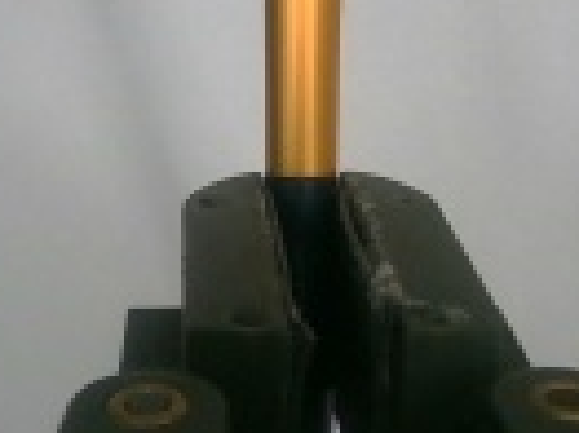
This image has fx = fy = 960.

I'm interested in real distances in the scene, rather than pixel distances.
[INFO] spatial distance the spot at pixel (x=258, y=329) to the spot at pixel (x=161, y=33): 11.0 cm
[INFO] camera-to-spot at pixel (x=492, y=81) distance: 17.5 cm
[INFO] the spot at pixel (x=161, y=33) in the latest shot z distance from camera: 17.8 cm
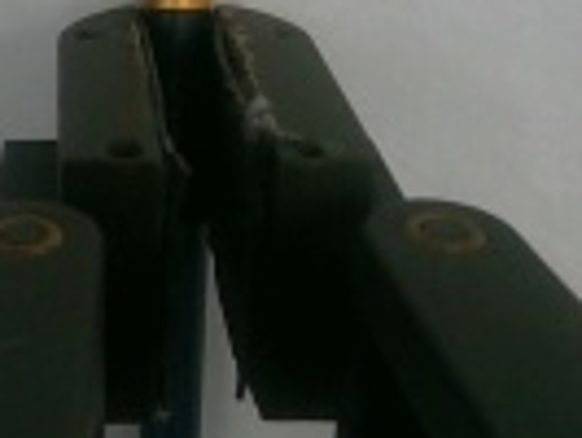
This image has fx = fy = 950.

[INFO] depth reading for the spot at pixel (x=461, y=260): 7.3 cm
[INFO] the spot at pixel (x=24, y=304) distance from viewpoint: 6.3 cm
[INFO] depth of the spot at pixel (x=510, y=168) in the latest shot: 11.7 cm
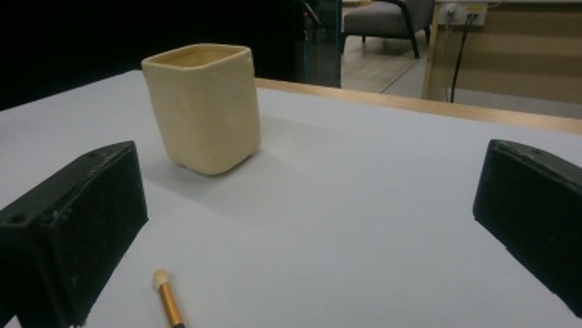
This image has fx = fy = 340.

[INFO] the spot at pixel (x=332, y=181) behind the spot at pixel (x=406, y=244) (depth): 7.6 cm
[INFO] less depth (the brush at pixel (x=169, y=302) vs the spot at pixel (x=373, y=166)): The brush at pixel (x=169, y=302)
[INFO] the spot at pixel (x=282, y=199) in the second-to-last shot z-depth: 7.7 cm
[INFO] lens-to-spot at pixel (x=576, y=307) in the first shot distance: 16.7 cm
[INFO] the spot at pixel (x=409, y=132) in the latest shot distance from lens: 38.7 cm
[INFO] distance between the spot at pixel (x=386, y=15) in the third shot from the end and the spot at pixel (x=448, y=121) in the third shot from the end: 2.3 cm
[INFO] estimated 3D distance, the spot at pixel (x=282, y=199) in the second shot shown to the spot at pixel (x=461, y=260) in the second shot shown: 1.4 cm
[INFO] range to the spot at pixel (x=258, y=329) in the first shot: 7.8 cm
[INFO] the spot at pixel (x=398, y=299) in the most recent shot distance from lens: 20.0 cm
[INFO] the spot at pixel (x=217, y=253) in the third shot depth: 24.5 cm
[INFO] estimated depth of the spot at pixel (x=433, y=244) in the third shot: 23.5 cm
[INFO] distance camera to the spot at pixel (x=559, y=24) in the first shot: 17.6 cm
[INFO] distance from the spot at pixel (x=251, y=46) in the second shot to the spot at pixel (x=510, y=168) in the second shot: 4.0 cm
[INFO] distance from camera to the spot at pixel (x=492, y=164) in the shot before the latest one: 11.6 cm
